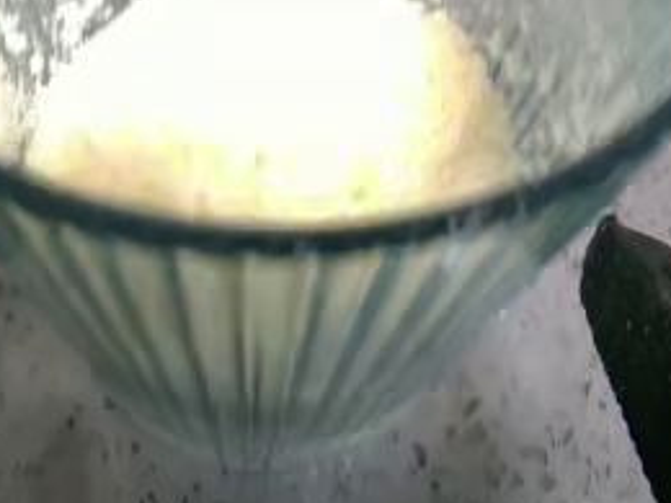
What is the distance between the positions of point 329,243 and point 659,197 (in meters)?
0.15

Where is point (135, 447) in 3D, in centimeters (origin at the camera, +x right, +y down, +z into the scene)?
(-3.8, 3.7, 15.2)

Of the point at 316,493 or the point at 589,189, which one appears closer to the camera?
the point at 589,189

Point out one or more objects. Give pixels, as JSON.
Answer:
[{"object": "cup", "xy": [292, 150]}]

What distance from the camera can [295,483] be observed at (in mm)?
152

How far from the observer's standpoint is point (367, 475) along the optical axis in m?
0.15

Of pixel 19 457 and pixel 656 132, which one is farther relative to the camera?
pixel 19 457

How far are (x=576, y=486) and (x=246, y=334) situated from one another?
0.11 m

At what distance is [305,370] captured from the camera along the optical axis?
8.4cm

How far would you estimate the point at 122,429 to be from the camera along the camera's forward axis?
0.15 m

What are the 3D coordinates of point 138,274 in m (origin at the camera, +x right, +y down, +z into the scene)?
(-0.014, 0.002, 0.059)

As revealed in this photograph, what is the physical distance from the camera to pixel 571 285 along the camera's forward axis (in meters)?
0.17

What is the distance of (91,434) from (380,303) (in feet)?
0.34

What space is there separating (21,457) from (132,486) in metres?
0.02

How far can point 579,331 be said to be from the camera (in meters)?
0.17

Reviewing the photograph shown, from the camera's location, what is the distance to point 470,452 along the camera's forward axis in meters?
0.16

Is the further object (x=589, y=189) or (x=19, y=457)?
(x=19, y=457)

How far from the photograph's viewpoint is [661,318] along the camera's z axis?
4.39 inches
